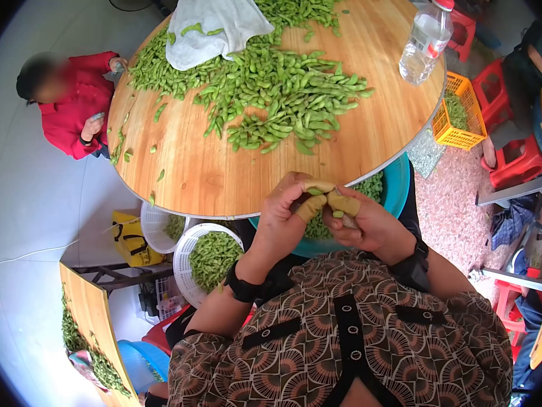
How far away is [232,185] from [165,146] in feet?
0.72

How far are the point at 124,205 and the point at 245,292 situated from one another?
1246mm

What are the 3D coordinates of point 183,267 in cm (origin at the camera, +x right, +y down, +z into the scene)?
(-44.8, 32.4, 96.4)

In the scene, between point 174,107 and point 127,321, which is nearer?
point 174,107

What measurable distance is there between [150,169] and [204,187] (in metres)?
0.18

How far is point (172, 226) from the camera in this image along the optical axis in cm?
121.3

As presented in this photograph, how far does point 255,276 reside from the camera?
0.27 m

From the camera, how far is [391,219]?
0.828ft

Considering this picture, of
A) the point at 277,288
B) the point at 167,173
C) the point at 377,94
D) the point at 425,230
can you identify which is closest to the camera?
the point at 277,288

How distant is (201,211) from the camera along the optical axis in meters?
0.38

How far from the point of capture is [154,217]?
1152mm

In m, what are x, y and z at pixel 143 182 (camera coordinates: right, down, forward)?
(-0.313, -0.051, 0.443)

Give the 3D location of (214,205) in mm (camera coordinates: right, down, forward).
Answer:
(-105, 4, 378)

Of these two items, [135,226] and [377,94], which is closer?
[377,94]

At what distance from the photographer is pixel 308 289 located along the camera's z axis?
26.8 cm

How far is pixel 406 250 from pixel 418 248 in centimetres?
2.3

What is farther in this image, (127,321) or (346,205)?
(127,321)

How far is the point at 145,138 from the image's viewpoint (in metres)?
0.47

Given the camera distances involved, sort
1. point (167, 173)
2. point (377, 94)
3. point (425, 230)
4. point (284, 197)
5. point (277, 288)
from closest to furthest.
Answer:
point (284, 197) → point (277, 288) → point (377, 94) → point (167, 173) → point (425, 230)

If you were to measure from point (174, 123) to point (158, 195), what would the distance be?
0.18 meters

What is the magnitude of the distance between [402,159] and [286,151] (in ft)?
0.95

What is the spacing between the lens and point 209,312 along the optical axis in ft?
0.93

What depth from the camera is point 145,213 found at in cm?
109.6
